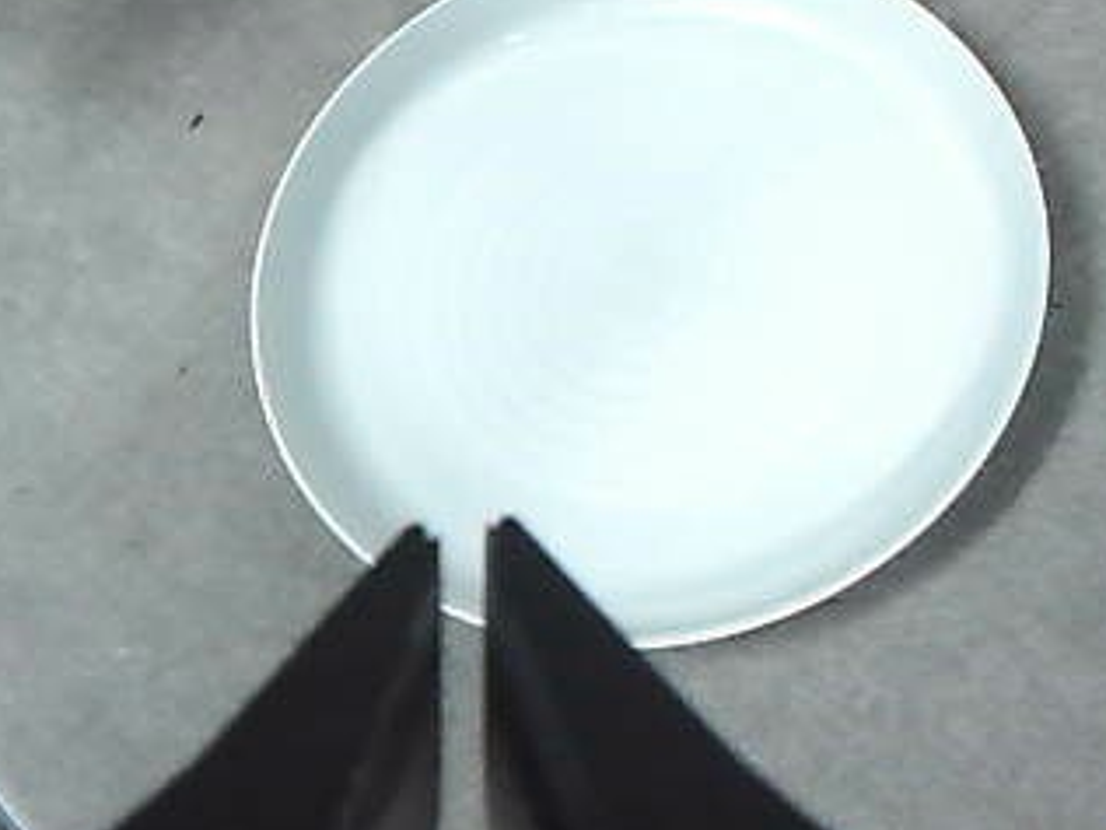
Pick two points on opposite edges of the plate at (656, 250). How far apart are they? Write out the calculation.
Real size ≈ 18.5 cm
Edge pixels: (264, 229), (1037, 339)
Size in the image = sqrt((1037 - 264)^2 + (339 - 229)^2) = 781 px
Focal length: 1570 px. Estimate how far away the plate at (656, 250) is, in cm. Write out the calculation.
Distance from the camera = focal length * real size / size in the image = 1570 * 18.5 / 781 = 37.2 cm
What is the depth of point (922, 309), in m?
0.355
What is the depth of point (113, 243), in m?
0.434
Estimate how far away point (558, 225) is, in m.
0.392
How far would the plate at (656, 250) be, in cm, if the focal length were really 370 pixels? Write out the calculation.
Distance from the camera = focal length * real size / size in the image = 370 * 18.5 / 781 = 8.8 cm
